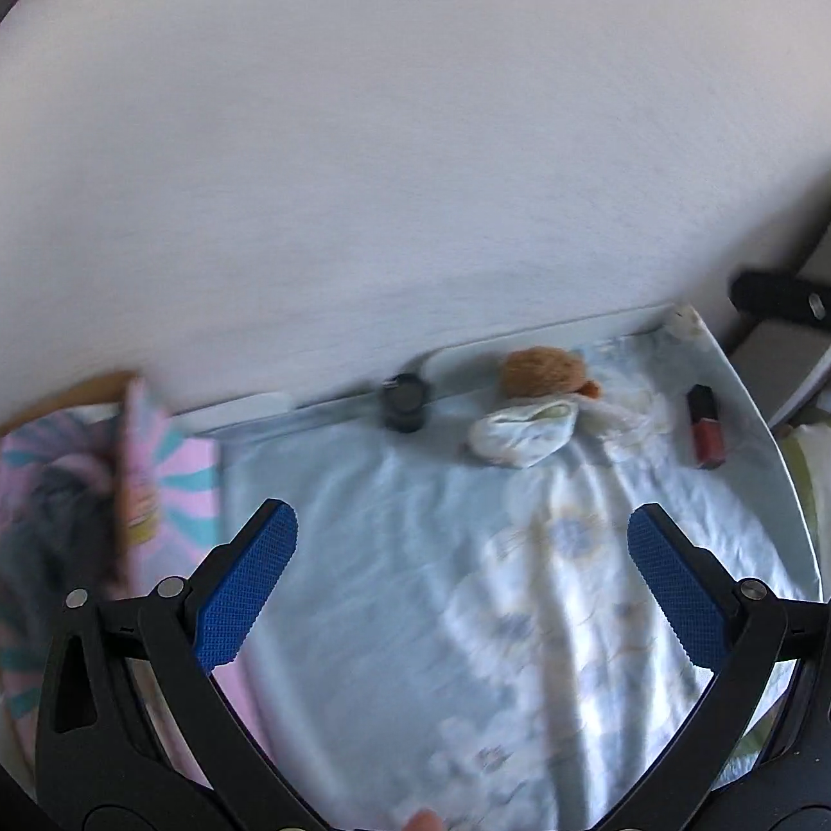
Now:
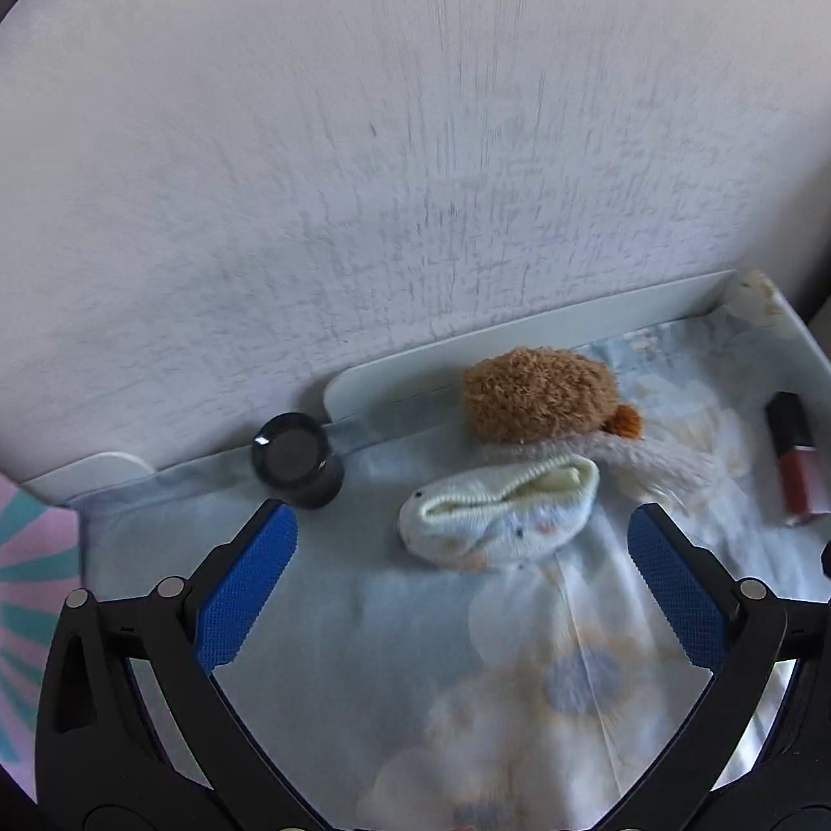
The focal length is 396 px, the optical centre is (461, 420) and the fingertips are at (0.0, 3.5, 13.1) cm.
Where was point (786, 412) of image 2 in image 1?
[700, 398]
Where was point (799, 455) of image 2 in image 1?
[706, 424]
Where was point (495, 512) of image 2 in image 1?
[524, 425]
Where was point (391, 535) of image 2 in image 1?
[461, 445]
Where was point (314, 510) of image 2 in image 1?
[412, 433]
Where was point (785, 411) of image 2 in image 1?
[700, 397]
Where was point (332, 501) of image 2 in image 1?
[422, 429]
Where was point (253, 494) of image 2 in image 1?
[369, 424]
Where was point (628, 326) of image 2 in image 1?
[597, 337]
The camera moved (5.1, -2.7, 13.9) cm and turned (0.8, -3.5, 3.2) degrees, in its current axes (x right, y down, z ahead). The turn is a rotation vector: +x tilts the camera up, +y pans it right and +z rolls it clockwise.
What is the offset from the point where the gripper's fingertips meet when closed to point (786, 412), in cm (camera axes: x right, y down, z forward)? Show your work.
In image 1: (700, 398)
Lens distortion: too large to triangulate
Depth ≈ 19.3 cm
Right of the camera ≈ 21.1 cm
Down from the camera ≈ -0.5 cm
Offset = (right, down, depth) - fingertips = (21.1, -0.5, 19.3) - (0.0, 3.5, 13.1) = (21.1, -4.0, 6.2) cm
Would closing now pinch that exact spot? no
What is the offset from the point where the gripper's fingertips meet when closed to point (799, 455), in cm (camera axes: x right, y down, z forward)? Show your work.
In image 1: (706, 424)
Lens distortion: too large to triangulate
Depth ≈ 17.4 cm
Right of the camera ≈ 20.6 cm
Down from the camera ≈ 2.1 cm
Offset = (right, down, depth) - fingertips = (20.6, 2.1, 17.4) - (0.0, 3.5, 13.1) = (20.6, -1.4, 4.3) cm
Would closing now pinch that exact spot? no
